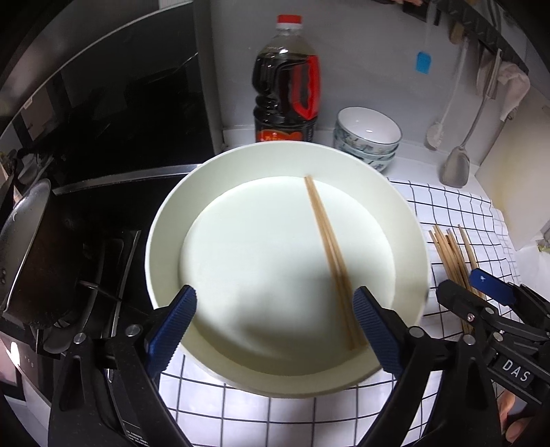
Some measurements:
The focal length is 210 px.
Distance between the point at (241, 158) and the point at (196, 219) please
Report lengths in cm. 9.9 centimeters
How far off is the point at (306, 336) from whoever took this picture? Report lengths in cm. 18.3 centimeters
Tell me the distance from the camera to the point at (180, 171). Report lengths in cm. 34.9 centimeters
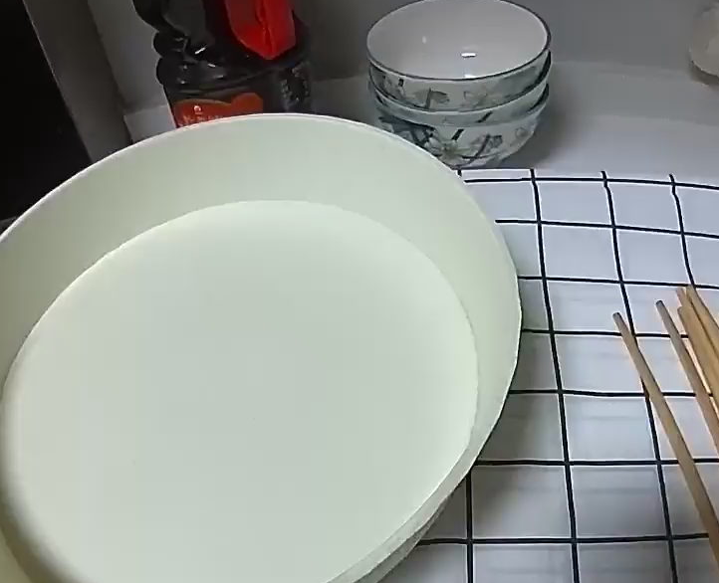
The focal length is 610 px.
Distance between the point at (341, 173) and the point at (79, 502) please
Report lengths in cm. 21.9 centimeters
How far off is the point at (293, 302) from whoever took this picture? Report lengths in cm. 31.2 centimeters
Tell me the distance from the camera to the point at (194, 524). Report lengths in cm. 23.6 centimeters
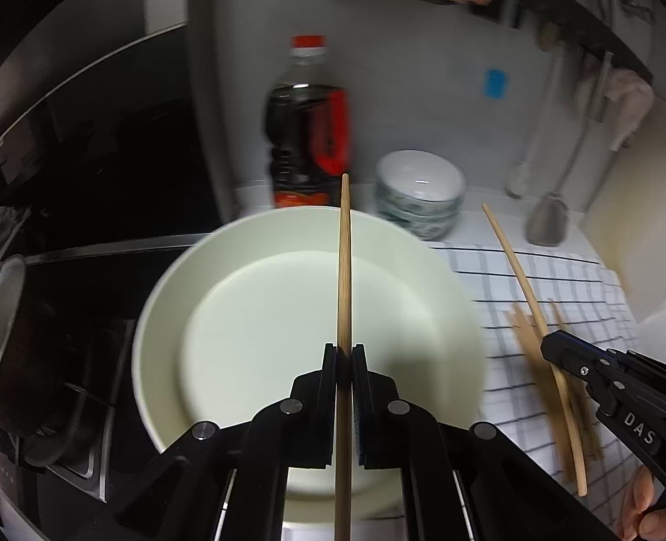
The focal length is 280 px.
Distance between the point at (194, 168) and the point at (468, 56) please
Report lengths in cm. 37.8 centimeters
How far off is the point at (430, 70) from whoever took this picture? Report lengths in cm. 27.9 centimeters
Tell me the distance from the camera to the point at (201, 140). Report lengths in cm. 26.7 centimeters
